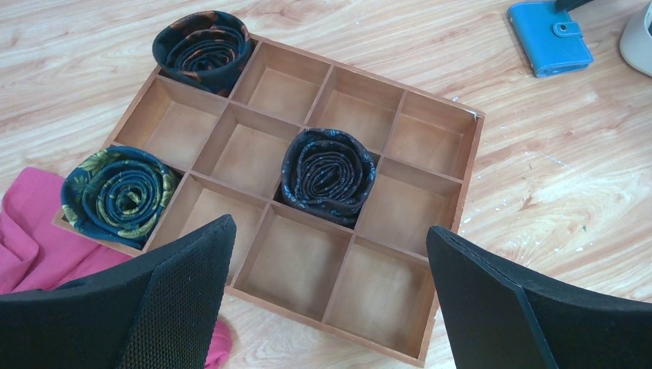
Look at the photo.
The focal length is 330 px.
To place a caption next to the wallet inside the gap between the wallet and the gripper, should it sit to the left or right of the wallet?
left
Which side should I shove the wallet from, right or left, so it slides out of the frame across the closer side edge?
left
